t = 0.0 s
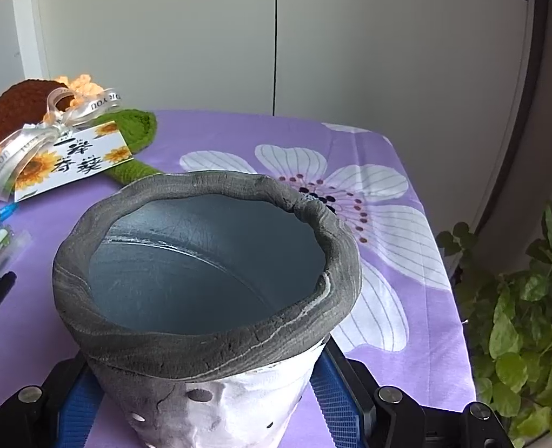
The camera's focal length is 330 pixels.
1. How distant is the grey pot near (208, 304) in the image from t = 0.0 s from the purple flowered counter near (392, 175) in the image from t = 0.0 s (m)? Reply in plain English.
Taking depth into account, the purple flowered counter near (392, 175) in the image from t = 0.0 s and the grey pot near (208, 304) in the image from t = 0.0 s are 0.264 m apart.
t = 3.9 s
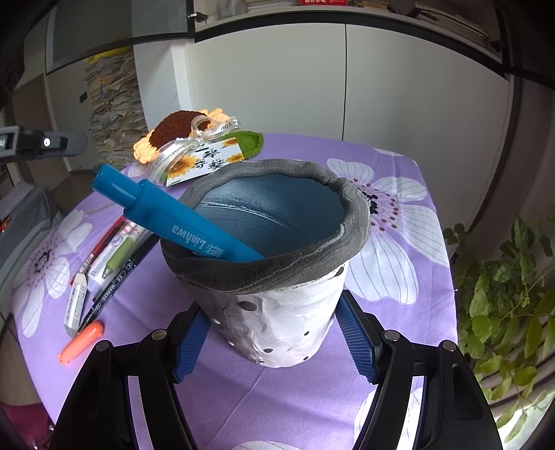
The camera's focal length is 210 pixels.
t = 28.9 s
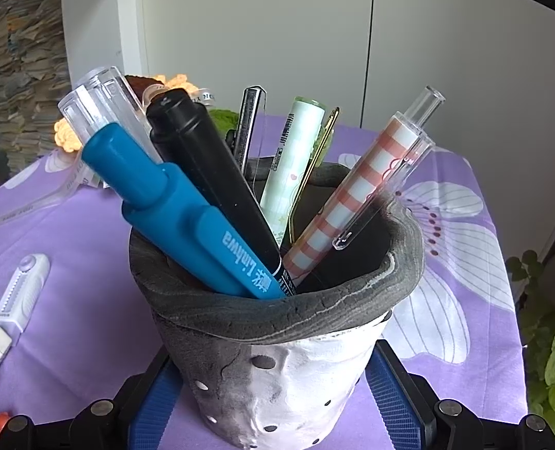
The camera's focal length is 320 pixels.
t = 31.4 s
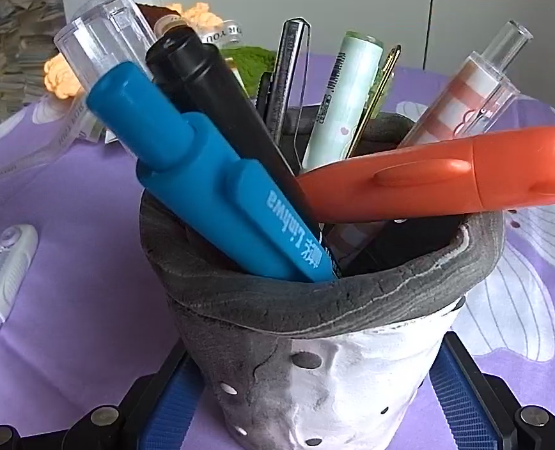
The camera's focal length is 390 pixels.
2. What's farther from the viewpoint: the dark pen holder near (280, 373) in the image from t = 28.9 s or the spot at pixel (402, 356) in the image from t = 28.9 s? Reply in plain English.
Of the dark pen holder near (280, 373) in the image from t = 28.9 s and the spot at pixel (402, 356) in the image from t = 28.9 s, the one sitting further away is the spot at pixel (402, 356) in the image from t = 28.9 s.
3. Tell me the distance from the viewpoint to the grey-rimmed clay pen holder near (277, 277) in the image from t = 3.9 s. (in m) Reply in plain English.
As far as I can tell, the grey-rimmed clay pen holder near (277, 277) in the image from t = 3.9 s is 0.049 m from the camera.
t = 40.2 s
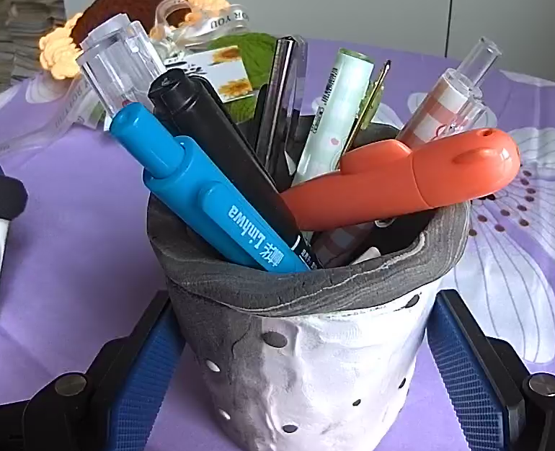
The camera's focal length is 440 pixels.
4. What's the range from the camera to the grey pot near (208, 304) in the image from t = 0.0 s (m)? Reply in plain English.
The distance from the camera to the grey pot near (208, 304) in the image from t = 0.0 s is 0.122 m.
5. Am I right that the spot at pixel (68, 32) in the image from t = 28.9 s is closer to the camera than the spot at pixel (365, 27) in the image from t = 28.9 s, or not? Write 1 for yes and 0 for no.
0
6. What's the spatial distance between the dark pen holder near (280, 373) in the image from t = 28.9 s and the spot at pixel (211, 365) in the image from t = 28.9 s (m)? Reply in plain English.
The spot at pixel (211, 365) in the image from t = 28.9 s lies at a distance from the dark pen holder near (280, 373) in the image from t = 28.9 s of about 0.015 m.
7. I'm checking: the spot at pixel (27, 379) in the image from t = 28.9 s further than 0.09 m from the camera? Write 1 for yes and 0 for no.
1
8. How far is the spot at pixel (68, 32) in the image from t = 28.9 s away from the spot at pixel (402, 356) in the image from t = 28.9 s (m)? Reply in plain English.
The distance separating the spot at pixel (68, 32) in the image from t = 28.9 s and the spot at pixel (402, 356) in the image from t = 28.9 s is roughly 0.978 m.
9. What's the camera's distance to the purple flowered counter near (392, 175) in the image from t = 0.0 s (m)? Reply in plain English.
In camera coordinates, the purple flowered counter near (392, 175) in the image from t = 0.0 s has a depth of 0.327 m.
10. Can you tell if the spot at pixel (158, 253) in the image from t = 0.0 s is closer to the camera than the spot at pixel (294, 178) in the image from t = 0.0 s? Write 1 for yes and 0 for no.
1
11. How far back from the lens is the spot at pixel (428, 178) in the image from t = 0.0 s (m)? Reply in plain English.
The depth of the spot at pixel (428, 178) in the image from t = 0.0 s is 0.690 m.
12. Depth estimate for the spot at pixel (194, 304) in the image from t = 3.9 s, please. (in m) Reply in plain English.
The camera sees the spot at pixel (194, 304) in the image from t = 3.9 s at a depth of 0.095 m.
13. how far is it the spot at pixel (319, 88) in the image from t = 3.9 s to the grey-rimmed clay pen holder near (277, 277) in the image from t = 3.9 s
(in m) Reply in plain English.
The spot at pixel (319, 88) in the image from t = 3.9 s and the grey-rimmed clay pen holder near (277, 277) in the image from t = 3.9 s sit about 0.620 m from each other.
